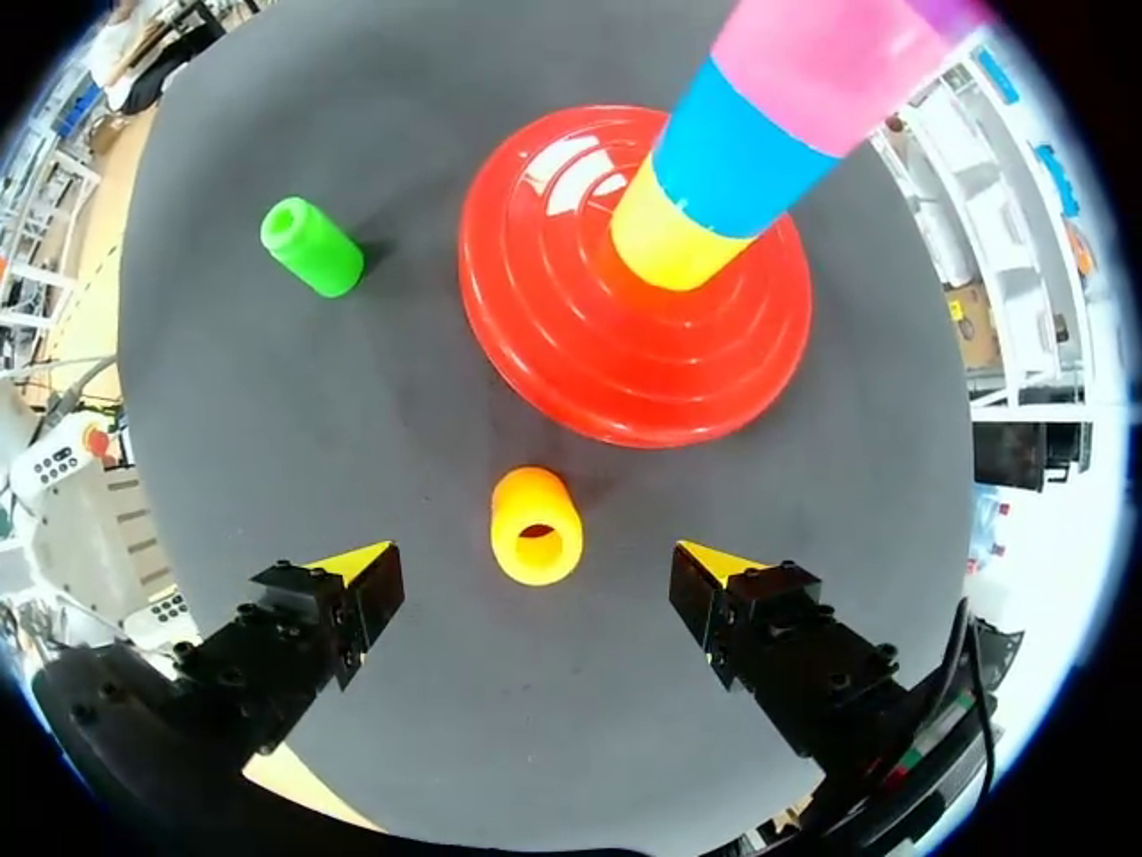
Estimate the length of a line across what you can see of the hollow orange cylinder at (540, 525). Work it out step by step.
Actual span: about 2.5 cm
Opposite edges: (491, 525), (580, 525)
Span in the image = 580 - 491 = 89 px
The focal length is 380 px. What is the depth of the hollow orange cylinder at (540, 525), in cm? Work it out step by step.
Distance from the camera = focal length * actual span / span in the image = 380 * 2.5 / 89 = 10.7 cm
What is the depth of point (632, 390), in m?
0.13
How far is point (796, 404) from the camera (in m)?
0.16
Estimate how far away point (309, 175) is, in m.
0.15
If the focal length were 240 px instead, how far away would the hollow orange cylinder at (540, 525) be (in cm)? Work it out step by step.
Distance from the camera = focal length * actual span / span in the image = 240 * 2.5 / 89 = 6.7 cm
